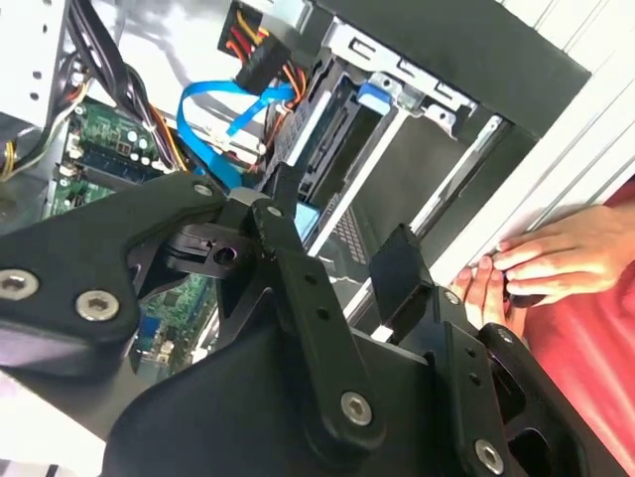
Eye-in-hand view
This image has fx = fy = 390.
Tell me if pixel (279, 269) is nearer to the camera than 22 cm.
Yep
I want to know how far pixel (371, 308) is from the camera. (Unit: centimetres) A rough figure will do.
The camera is 26 cm from pixel (371, 308).
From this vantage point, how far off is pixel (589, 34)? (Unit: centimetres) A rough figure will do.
About 34 cm from the camera.
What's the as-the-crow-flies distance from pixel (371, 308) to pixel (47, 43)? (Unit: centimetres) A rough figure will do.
22 cm or so.
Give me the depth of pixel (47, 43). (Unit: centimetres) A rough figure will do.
Roughly 16 cm from the viewpoint.
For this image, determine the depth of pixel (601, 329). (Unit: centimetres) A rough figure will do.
Looks like 57 cm.
